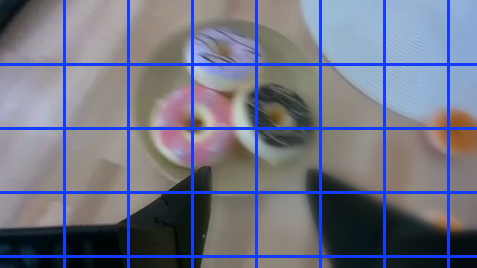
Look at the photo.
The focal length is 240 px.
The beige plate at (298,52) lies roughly 201 millimeters from the fingertips.
